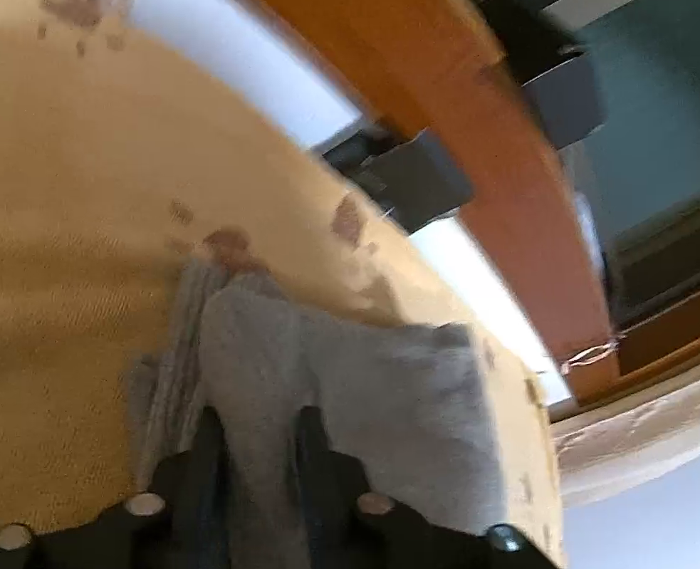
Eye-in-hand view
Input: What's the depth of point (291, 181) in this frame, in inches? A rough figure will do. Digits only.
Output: 11
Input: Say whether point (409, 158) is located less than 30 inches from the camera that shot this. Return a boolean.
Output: True
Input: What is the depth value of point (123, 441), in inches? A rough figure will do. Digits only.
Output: 5
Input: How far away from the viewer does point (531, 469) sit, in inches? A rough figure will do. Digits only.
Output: 21
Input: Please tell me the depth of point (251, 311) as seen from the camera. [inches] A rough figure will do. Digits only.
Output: 6
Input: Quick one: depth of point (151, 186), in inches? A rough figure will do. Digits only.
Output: 7
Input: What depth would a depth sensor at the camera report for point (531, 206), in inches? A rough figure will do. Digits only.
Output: 16
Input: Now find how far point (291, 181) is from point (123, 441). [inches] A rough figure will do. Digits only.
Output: 8
